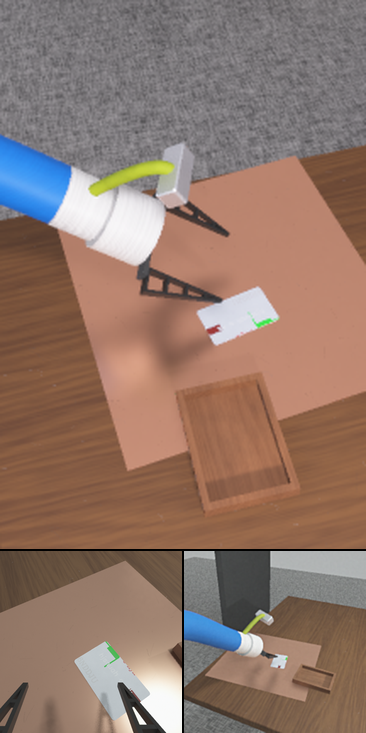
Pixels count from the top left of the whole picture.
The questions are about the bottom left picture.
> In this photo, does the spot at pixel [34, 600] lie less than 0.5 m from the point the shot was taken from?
Yes
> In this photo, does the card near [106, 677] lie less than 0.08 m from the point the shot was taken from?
No
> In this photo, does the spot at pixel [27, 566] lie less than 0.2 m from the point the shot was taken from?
No
